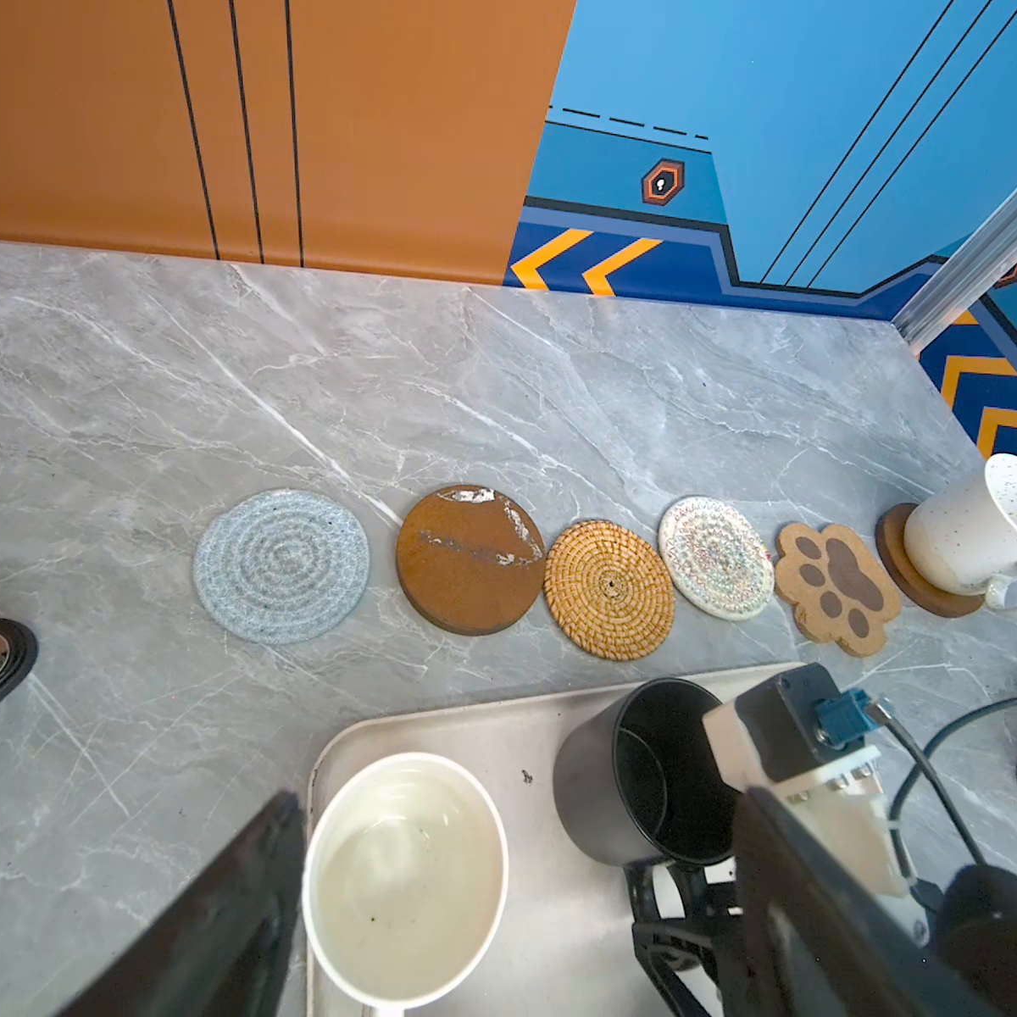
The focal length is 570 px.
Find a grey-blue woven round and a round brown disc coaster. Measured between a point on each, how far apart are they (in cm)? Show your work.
Grey-blue woven round: pixel (280, 559), depth ≈ 38.0 cm
Round brown disc coaster: pixel (467, 541), depth ≈ 41.7 cm
Gap in the image plane ≈ 12.0 cm
Depth gap = 41.7 - 38.0 = 3.7 cm
Total distance = sqrt(gap in the image plane^2 + depth gap^2) = sqrt(12.0^2 + 3.7^2) = 12.6 cm
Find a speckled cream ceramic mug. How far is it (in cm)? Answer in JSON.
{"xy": [997, 527], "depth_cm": 45.0}
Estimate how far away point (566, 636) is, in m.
0.41
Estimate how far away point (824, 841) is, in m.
0.21
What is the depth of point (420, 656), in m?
0.38
